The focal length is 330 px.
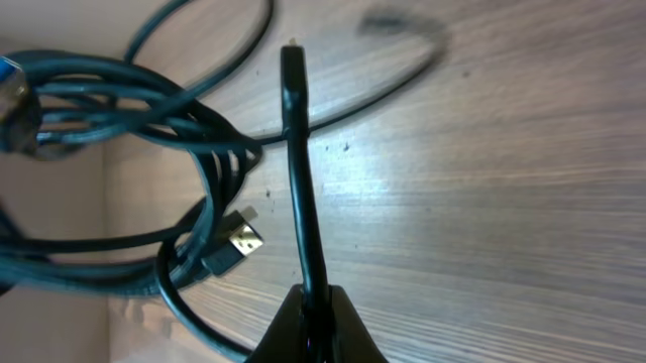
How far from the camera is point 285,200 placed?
43.7cm

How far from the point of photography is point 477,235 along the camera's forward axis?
0.29 metres

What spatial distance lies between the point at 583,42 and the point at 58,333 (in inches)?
41.43

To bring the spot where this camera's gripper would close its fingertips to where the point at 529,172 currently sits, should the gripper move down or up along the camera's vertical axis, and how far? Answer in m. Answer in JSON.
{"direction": "up", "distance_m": 0.041}

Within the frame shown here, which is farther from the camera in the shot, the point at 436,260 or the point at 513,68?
the point at 436,260

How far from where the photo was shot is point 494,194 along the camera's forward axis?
0.28m

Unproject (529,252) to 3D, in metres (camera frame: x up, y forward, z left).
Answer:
(-0.059, 0.264, -0.171)

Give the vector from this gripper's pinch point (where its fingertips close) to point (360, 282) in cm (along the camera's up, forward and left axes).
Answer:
(-7.9, 26.8, -4.6)

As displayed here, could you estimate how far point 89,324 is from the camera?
798mm

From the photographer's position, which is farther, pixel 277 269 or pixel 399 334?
pixel 277 269

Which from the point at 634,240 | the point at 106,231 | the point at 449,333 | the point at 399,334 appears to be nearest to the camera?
the point at 634,240

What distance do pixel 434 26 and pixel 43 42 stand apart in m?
0.88

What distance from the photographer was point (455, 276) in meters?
0.30

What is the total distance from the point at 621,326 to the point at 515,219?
0.10 m

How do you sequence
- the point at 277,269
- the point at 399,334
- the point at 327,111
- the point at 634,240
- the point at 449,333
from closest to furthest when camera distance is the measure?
the point at 634,240, the point at 449,333, the point at 399,334, the point at 327,111, the point at 277,269

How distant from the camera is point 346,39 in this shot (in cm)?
37.7

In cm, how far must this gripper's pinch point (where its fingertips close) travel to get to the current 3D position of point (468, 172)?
24.4

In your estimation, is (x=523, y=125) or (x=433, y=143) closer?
(x=523, y=125)

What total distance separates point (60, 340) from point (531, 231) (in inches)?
38.25

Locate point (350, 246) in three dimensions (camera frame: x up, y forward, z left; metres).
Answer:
(-0.075, 0.372, -0.035)

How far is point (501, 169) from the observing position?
0.28m

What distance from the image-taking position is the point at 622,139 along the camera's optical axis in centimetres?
22.9

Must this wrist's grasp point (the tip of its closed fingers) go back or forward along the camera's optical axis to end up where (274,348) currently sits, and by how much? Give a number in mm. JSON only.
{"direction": "back", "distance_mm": 36}

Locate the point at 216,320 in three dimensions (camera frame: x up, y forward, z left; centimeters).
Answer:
(-22.9, 53.5, 16.9)

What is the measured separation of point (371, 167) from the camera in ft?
1.17

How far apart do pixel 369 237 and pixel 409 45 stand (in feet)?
0.67

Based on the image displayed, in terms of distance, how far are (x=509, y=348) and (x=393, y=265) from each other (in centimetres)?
11.9
